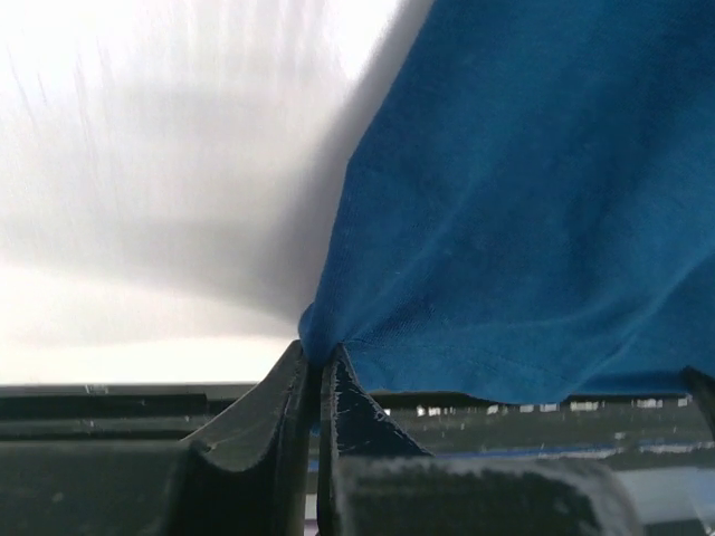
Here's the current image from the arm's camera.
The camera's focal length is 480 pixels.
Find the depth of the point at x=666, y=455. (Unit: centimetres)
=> Approx. 34.7 cm
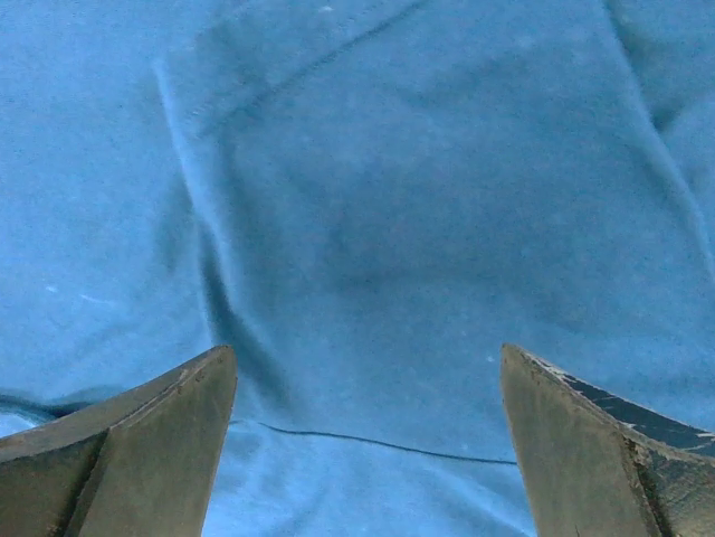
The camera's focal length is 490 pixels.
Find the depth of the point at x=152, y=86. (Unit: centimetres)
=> Approx. 17.5 cm
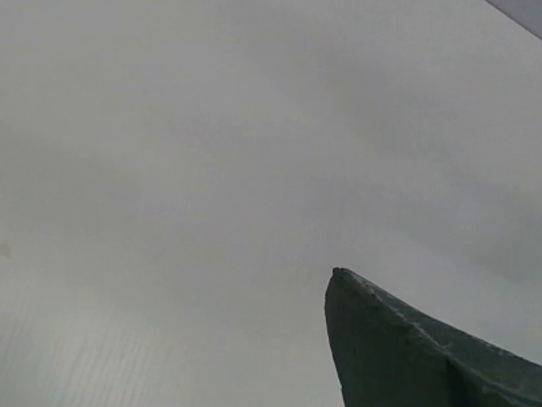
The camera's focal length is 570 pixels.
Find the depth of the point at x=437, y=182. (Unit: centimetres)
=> Approx. 52.0 cm
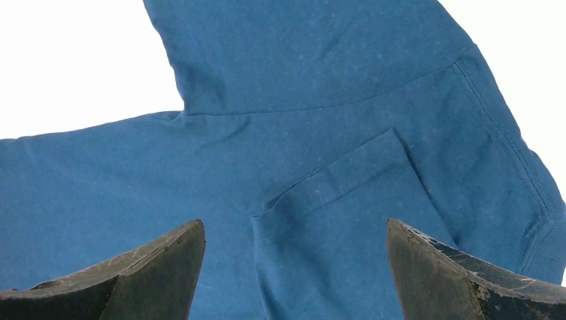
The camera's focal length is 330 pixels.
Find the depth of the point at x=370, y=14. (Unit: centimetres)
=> Approx. 21.8 cm
